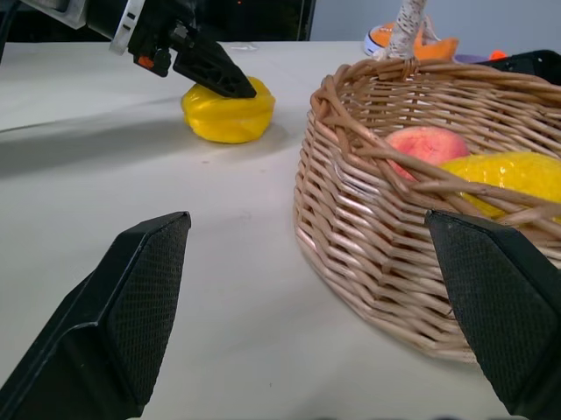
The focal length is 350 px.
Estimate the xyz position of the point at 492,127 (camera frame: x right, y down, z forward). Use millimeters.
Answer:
(172, -66, 272)

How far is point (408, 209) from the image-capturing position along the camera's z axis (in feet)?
0.473

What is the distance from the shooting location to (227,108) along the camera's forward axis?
0.314 meters

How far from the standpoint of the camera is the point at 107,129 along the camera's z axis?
34.1cm

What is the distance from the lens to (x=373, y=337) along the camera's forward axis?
184 millimetres

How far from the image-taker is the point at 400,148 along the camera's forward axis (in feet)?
0.728

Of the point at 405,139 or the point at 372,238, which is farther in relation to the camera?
the point at 405,139

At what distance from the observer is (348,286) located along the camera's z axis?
7.40 inches

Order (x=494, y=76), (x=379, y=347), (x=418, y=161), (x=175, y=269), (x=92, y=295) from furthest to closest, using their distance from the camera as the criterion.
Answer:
(x=494, y=76) → (x=379, y=347) → (x=418, y=161) → (x=175, y=269) → (x=92, y=295)

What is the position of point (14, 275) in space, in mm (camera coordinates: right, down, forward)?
(-147, 37, 192)

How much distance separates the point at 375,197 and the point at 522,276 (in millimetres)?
90

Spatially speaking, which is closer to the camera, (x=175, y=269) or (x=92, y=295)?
(x=92, y=295)

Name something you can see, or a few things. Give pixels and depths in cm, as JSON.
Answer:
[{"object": "coarse wicker wall", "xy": [385, 255], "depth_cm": 16.5}]

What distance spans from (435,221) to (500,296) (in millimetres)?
32

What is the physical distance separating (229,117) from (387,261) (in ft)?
0.695

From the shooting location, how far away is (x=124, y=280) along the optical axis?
6.4cm

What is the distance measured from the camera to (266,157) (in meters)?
0.336

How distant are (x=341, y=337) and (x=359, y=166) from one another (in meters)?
0.092
